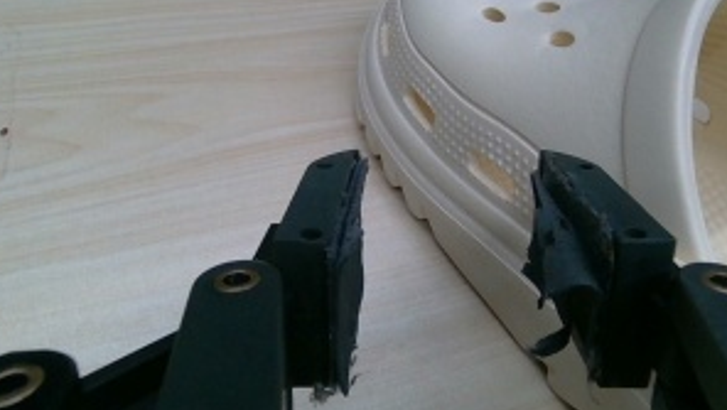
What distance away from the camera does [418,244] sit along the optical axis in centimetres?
18.3

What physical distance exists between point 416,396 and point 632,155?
0.088m

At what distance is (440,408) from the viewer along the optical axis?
15.2 centimetres

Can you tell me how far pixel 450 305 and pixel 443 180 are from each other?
40 millimetres

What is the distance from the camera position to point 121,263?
175 millimetres

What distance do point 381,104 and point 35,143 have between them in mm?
127

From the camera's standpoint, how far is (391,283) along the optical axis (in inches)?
6.85

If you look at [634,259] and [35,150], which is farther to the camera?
[35,150]

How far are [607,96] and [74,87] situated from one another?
0.658 ft

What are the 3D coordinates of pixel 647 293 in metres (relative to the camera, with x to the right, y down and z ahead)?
(0.041, 0.013, 0.074)

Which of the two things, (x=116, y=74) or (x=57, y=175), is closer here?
(x=57, y=175)

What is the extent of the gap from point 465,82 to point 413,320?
0.075m

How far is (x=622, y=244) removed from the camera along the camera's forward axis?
0.072 meters

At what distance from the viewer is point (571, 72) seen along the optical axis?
13.3 cm

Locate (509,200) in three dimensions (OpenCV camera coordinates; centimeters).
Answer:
(4.2, -0.1, 14.9)

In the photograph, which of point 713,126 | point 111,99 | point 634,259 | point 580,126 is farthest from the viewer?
point 111,99

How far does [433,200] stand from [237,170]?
0.244 feet

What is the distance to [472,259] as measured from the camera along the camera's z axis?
0.166m

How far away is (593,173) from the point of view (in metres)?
0.092

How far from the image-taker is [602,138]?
0.122 metres

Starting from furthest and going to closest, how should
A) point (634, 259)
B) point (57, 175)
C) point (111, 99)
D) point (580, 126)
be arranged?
point (111, 99) > point (57, 175) > point (580, 126) > point (634, 259)

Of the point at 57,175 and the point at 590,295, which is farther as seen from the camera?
the point at 57,175

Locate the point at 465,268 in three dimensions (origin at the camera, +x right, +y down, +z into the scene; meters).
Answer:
(0.033, 0.020, 0.171)
